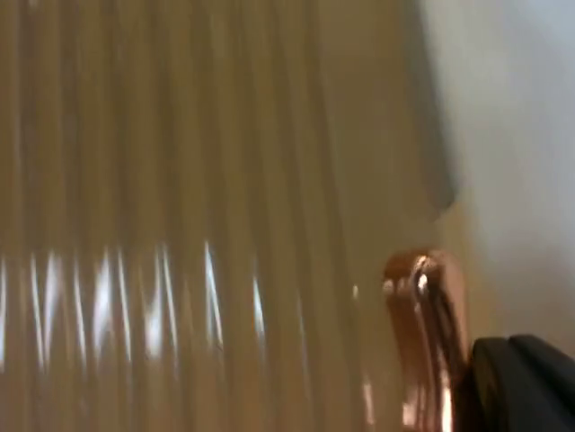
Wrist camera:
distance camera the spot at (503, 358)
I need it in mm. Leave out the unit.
105

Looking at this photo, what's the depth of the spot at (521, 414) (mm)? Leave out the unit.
86

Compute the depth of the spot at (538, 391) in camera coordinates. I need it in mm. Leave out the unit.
92

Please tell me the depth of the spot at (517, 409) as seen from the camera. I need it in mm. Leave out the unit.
87

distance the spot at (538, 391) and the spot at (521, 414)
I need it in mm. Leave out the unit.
9

